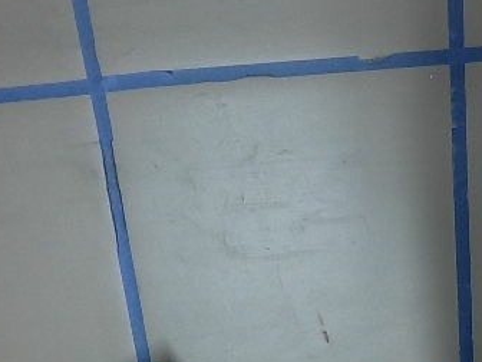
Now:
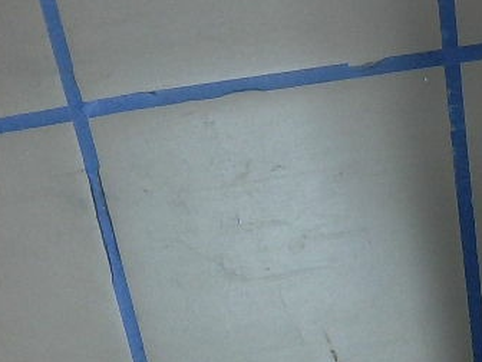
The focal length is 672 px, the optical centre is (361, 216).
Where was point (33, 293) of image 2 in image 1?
[40, 258]
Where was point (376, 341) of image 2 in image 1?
[367, 325]
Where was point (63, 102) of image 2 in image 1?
[83, 75]
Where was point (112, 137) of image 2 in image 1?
[127, 112]
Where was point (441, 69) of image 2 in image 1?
[446, 68]
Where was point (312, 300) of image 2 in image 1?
[308, 282]
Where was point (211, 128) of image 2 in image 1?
[223, 110]
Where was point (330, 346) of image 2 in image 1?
[323, 328]
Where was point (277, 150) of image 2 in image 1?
[285, 134]
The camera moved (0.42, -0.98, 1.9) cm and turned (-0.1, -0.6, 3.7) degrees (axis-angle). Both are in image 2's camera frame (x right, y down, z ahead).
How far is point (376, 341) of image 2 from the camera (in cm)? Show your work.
Match in image 1: (367, 325)
Lens distortion: small
With the camera's turn undone = (367, 325) rotated by (0.1, 0.6, -3.7) degrees = (381, 323)
Disparity in y = 323 - 341 = -18 px
Pixels from centre = 323 - 216 = 107 px
Depth = (focal length * move down - pixels from centre * move ahead) / disparity = (672 * (-0.98) - 107 * 1.9) / (-18) = (-658.56 - 203.3) / (-18) = -861.86 / (-18) = 47.9 cm
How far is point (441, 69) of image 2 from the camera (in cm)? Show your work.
Match in image 1: (446, 68)
Lens distortion: small
With the camera's turn undone = (446, 68) rotated by (0.1, 0.6, -3.7) degrees = (443, 61)
Disparity in y = 61 - 69 = -8 px, too small to triangulate
Estimated depth ≈ 41.9 cm
